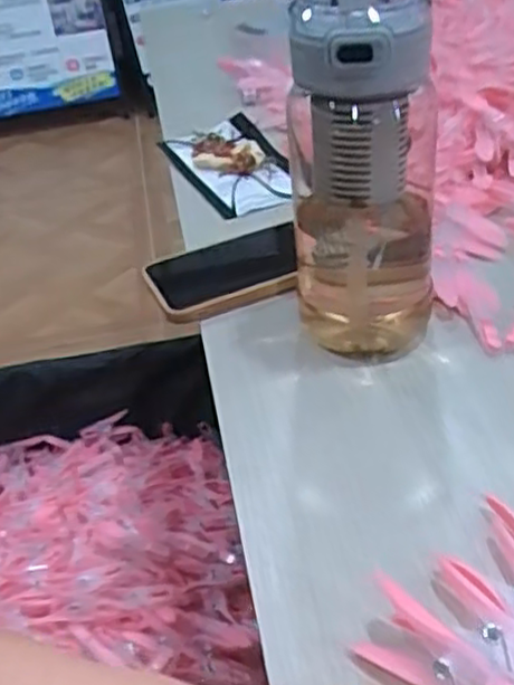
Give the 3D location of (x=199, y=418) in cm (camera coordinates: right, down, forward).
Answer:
(-8.3, 11.0, 114.3)

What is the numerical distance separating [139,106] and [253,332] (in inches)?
86.13

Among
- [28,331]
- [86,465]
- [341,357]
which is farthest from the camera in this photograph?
[28,331]

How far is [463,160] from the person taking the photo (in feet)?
2.01

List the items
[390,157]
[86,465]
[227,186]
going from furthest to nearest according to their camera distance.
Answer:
[86,465] → [227,186] → [390,157]

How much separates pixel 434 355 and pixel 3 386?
769 mm

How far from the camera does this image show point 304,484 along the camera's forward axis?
414 mm

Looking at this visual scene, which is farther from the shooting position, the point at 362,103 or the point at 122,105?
the point at 122,105

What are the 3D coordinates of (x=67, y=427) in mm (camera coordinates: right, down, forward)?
(-276, 124, 1156)

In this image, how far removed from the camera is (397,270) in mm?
490

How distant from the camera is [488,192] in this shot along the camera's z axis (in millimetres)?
581

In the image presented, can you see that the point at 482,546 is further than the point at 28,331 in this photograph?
No

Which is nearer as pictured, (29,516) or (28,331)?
(29,516)

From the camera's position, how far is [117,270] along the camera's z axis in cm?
189.6

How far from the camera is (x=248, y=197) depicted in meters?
0.65

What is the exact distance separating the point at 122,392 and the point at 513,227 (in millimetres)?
695

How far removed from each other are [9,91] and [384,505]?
8.560 feet

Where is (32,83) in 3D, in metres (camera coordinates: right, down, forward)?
(-0.745, -0.862, 2.673)

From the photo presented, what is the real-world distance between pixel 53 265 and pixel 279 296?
162.6 centimetres

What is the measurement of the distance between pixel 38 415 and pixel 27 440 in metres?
0.04

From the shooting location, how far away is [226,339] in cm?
51.4

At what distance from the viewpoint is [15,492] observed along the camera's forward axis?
100.0 centimetres

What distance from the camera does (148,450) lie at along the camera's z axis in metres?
1.07
